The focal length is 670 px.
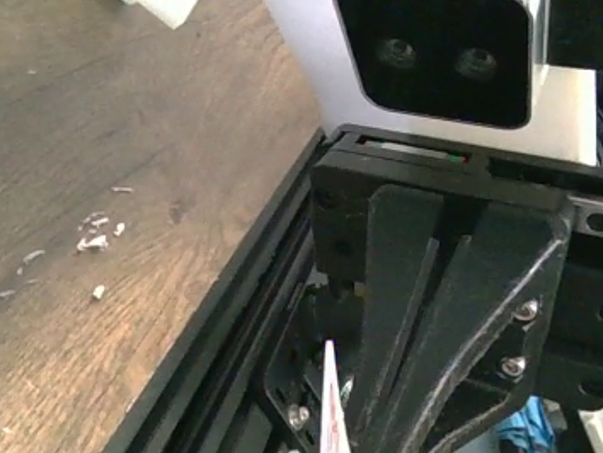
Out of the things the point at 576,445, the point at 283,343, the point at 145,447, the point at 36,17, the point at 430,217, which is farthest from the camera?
the point at 576,445

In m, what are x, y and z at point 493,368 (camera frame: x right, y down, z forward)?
(0.052, 0.039, 0.178)

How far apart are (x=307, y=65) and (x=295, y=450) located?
43.6 cm

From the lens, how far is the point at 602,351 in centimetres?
18.7

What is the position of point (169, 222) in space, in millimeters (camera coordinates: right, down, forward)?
(-74, -2, 378)

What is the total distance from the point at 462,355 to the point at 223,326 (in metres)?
0.253

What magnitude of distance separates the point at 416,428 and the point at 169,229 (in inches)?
10.19

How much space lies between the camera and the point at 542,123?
175 millimetres

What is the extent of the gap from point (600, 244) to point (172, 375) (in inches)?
8.72

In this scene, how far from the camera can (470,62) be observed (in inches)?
5.73

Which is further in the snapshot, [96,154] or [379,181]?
[96,154]

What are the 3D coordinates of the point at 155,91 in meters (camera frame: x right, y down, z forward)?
(-0.088, -0.081, 0.417)

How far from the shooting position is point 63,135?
329mm

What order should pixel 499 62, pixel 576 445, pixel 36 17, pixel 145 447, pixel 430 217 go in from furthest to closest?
pixel 576 445, pixel 36 17, pixel 145 447, pixel 430 217, pixel 499 62

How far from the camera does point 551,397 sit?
0.195 meters

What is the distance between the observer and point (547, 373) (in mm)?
191

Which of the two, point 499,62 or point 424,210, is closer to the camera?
point 499,62

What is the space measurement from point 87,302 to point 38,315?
2.9 cm

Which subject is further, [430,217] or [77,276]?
[77,276]

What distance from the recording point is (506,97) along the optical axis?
5.94 inches

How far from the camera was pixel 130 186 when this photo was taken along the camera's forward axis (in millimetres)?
359

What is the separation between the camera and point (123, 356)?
30.6 centimetres

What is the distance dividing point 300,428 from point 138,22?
0.878ft
